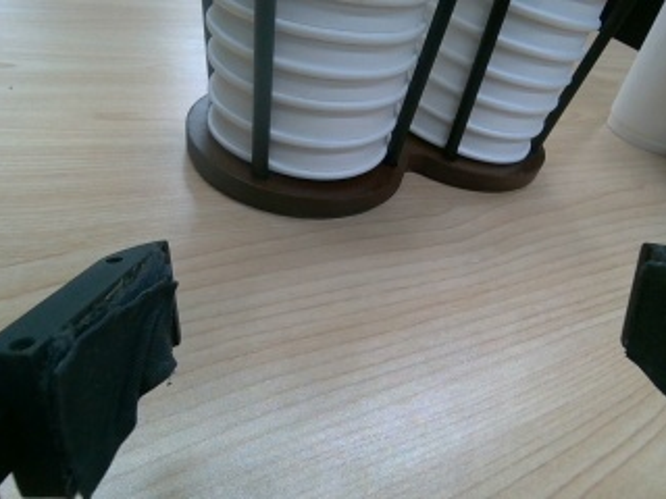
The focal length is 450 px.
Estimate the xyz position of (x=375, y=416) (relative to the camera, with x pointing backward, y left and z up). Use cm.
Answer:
(-13.2, -1.3, -4.9)

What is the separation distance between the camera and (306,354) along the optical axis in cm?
14.4

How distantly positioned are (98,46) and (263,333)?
0.763 ft

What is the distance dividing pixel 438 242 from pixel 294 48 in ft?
0.324

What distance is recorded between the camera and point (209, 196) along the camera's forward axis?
193 millimetres

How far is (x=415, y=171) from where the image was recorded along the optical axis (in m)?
0.237

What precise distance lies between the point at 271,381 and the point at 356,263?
0.204ft

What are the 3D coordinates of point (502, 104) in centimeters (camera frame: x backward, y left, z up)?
(-21.3, -8.2, 6.9)

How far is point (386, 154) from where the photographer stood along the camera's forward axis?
0.697 feet

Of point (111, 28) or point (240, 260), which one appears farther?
point (111, 28)

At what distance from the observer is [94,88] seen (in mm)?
241

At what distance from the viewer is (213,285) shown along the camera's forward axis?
0.158 meters

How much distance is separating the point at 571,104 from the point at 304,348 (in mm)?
341

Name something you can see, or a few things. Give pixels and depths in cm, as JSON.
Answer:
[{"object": "holder", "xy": [329, 192], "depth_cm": 19.1}]

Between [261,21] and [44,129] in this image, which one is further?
[44,129]

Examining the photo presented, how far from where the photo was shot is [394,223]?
7.97 inches

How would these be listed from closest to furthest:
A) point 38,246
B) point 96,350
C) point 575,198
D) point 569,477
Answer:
point 96,350, point 569,477, point 38,246, point 575,198

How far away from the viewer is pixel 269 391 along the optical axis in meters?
0.133
